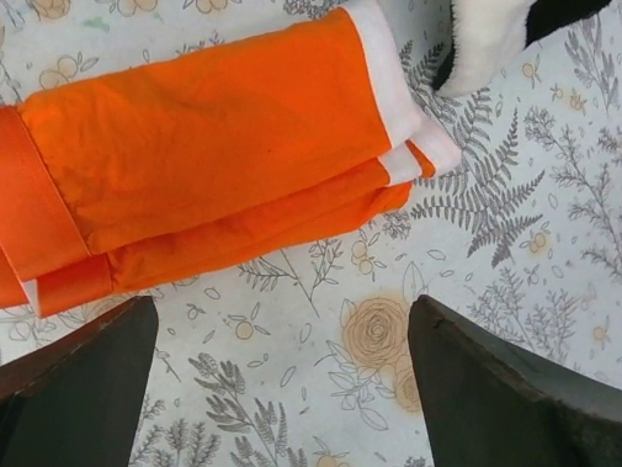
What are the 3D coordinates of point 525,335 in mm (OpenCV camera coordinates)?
(133, 64, 338)

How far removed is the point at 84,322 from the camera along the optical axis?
0.810ft

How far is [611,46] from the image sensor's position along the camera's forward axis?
0.36 m

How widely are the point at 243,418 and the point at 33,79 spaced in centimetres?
19.5

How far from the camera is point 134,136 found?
22.4cm

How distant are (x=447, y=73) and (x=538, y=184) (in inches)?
3.84

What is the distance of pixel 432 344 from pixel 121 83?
178 mm

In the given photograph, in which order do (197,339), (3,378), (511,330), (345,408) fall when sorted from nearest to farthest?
(3,378) < (197,339) < (345,408) < (511,330)

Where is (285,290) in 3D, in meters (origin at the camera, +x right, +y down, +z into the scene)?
(-0.014, 0.030, 0.282)

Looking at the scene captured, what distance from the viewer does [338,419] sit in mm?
293

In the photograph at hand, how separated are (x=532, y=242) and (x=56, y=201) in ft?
0.90

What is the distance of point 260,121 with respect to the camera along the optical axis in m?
0.25

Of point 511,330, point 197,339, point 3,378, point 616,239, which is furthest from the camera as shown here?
point 616,239

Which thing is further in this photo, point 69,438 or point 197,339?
point 197,339

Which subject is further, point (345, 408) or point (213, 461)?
point (345, 408)

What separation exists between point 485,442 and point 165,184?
17.7 centimetres

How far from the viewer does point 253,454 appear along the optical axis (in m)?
0.28

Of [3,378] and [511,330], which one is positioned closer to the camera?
[3,378]

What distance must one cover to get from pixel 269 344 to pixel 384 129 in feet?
0.41

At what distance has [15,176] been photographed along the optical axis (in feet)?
0.69

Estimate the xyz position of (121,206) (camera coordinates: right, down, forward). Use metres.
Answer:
(-0.082, -0.012, 0.226)

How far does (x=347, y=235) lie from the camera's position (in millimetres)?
295

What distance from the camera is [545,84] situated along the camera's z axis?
1.126ft
